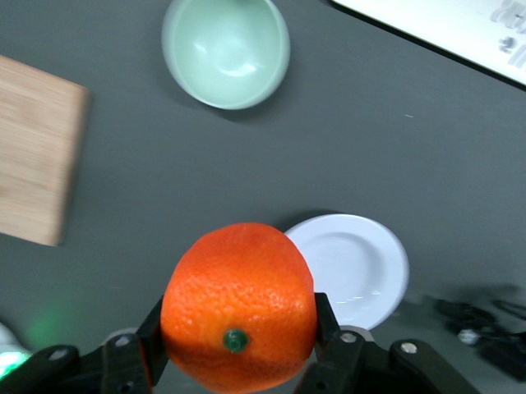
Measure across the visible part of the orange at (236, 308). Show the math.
Real size ≈ 6.1 cm
Opposite edges: (161, 316), (314, 300)
Size in pixels = √((314 − 161)² + (316 − 300)²) = 154 px
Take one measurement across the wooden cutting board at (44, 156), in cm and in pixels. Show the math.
Real size ≈ 24.2 cm
Opposite edges: (44, 72), (44, 244)
Size in pixels = 244 − 72 = 172 px
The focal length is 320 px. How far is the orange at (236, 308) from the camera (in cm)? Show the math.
Depth = focal length × real size / size in pixels = 320 × 6.1 / 154 = 12.7 cm
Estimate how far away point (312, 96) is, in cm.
42.9
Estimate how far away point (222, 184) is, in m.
0.46
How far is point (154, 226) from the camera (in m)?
0.48
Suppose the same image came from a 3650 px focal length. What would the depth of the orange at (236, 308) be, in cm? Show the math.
Depth = focal length × real size / size in pixels = 3650 × 6.1 / 154 = 144.6 cm
